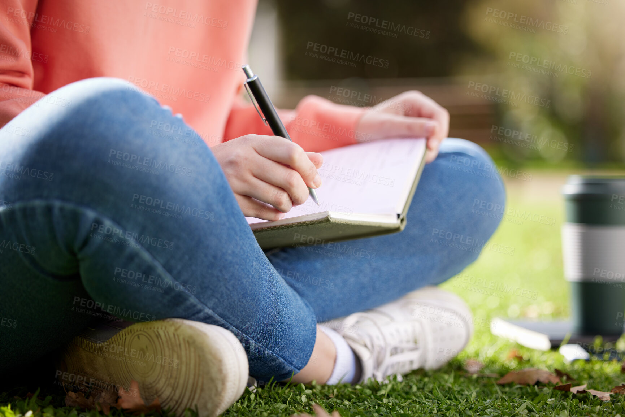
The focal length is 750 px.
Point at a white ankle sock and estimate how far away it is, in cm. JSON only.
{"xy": [342, 359], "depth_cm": 72.3}
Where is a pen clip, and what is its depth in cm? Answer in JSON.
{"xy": [254, 103], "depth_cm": 68.6}
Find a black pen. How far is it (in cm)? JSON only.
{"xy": [267, 111], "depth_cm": 67.5}
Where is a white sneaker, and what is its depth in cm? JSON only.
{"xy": [408, 333], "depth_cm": 78.4}
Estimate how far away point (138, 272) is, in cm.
54.9
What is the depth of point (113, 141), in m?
0.532
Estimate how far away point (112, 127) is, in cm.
53.5
